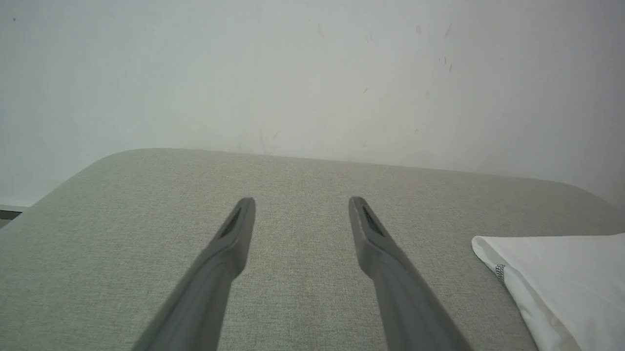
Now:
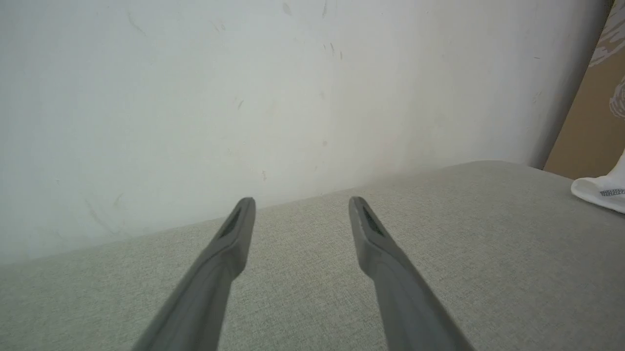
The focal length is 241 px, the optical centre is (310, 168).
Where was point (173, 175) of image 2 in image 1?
[312, 121]
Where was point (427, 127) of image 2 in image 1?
[515, 132]
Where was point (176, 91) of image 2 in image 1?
[330, 68]
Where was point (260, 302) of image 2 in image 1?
[363, 187]
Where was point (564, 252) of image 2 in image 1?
[562, 228]
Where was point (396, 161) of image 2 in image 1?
[475, 153]
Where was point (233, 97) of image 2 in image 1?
[362, 78]
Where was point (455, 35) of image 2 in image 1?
[565, 55]
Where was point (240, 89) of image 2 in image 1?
[369, 73]
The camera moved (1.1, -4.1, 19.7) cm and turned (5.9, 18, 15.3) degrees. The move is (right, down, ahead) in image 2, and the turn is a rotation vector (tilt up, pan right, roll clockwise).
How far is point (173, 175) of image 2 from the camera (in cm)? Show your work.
Same point in image 1: (312, 121)
Lens distortion: small
Without the rotation = (312, 121) rotated by (-5.9, -18, -15.3) degrees = (225, 156)
Parallax in x = 225 - 173 = 52 px
Pixels from centre = 225 - 310 = -85 px
Depth = (focal length * move right - pixels from centre * move ahead) / parallax = (241 * 1.1 - (-85) * 19.7) / 52 = (265.1 - (-1674.5)) / 52 = 1939.6 / 52 = 37.3 cm
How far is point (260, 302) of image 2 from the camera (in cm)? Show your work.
Same point in image 1: (363, 187)
Lens distortion: small
Without the rotation = (363, 187) rotated by (-5.9, -18, -15.3) degrees = (294, 207)
Parallax in y = 207 - 302 = -95 px
Pixels from centre = 207 - 168 = 39 px
Depth = (focal length * move down - pixels from centre * move ahead) / parallax = (241 * (-4.1) - 39 * 19.7) / (-95) = (-988.1 - 768.3) / (-95) = -1756.4 / (-95) = 18.5 cm
